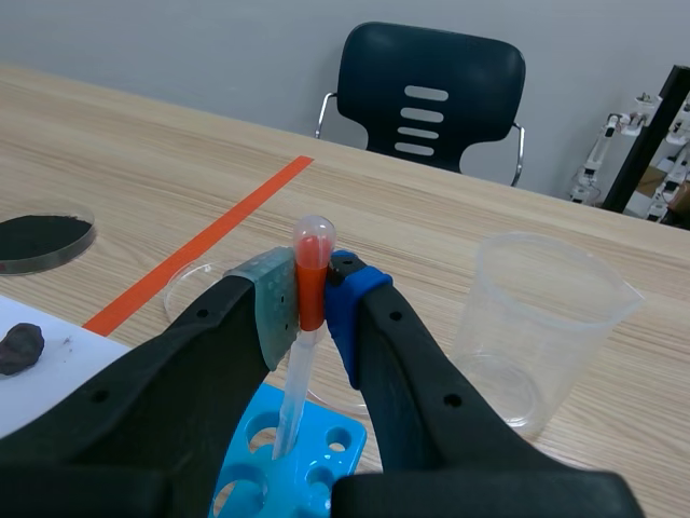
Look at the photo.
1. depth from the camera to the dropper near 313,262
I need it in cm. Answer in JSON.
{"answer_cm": 11.3}
